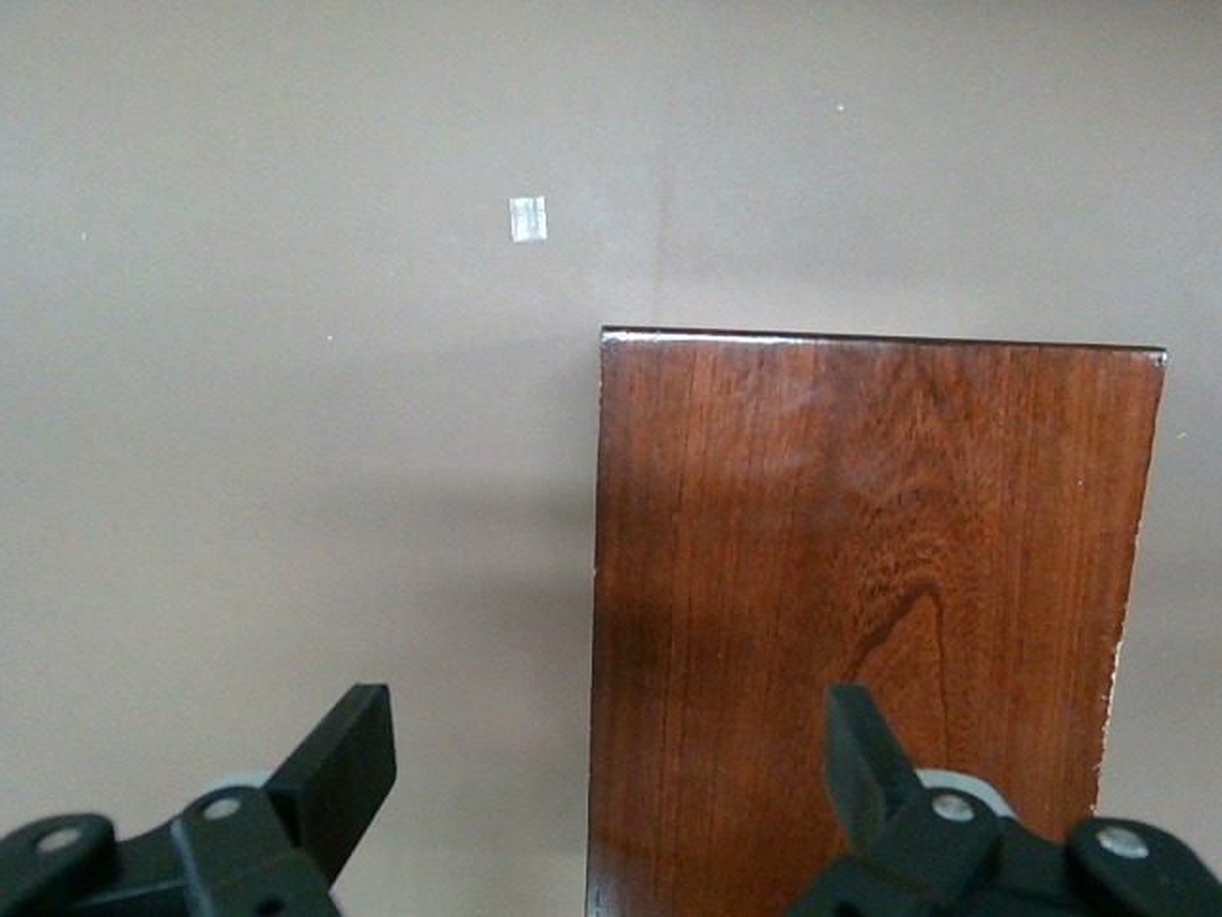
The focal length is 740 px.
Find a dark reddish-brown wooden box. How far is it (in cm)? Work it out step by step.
Pixel: (858, 614)
Opposite edges: (594, 620), (1117, 641)
Apparent size = sqrt((1117 - 594)^2 + (641 - 620)^2) = 523 px
True size: about 25.1 cm
Distance = focal length * true size / apparent size = 740 * 25.1 / 523 = 35.5 cm
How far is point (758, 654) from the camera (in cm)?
35.0
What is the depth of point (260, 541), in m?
0.55
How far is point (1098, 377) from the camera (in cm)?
33.0
